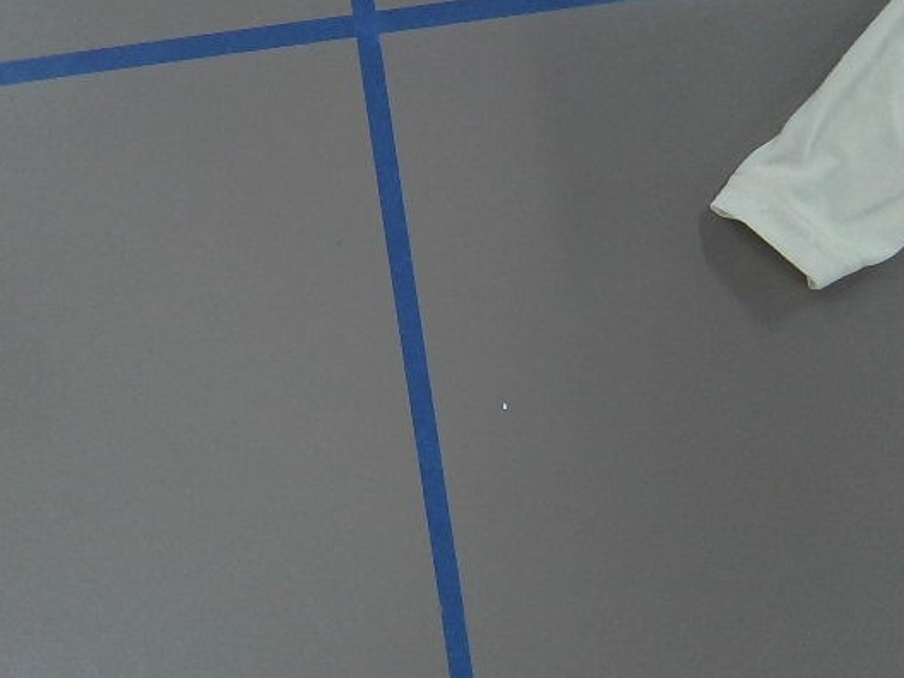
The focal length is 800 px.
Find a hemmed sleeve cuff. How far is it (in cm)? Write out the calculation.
Location: (788, 231)
Endpoints: (725, 188), (840, 277)
Size in the image = √((840 − 725)² + (277 − 188)²) = 145 px
Real size ≈ 6.0 cm
Distance = focal length × real size / size in the image = 800 × 6.0 / 145 = 33.1 cm
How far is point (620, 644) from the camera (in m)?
0.348
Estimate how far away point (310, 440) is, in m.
0.346
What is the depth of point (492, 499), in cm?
34.7
